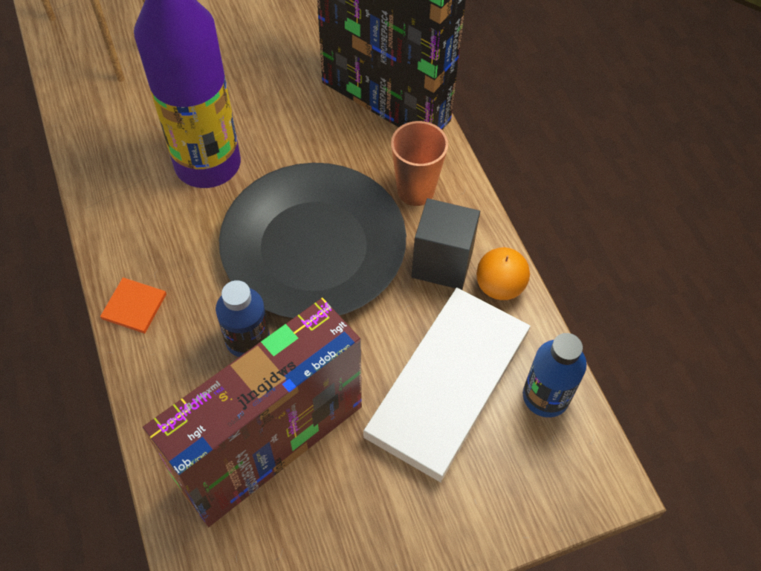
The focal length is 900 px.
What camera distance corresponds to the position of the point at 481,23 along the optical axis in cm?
242.4

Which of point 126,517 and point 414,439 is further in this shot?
point 126,517

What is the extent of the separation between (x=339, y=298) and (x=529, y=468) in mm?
293

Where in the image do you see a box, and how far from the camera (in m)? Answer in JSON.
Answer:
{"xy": [447, 384], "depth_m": 0.996}

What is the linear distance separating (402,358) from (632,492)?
0.956 feet

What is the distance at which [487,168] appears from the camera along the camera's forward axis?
2176 millimetres

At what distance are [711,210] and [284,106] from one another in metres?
1.281

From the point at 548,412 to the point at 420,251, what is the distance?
9.13 inches

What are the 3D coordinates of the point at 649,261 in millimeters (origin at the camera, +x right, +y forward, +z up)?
(614, 2047, 55)

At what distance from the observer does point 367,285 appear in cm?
107.1

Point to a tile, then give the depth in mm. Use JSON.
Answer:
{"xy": [133, 305], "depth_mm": 1061}

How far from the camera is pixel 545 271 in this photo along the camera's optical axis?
2.030 m

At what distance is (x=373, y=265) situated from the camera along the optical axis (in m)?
1.091

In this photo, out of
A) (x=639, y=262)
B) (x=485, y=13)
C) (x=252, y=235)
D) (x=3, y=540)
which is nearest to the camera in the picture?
(x=252, y=235)

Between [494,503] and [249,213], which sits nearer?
[494,503]

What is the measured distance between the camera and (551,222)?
6.882ft

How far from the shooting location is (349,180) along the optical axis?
1.144 meters

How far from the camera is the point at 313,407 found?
90.3cm

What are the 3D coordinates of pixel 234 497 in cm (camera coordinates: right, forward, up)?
(-15.1, 92.5, -21.8)
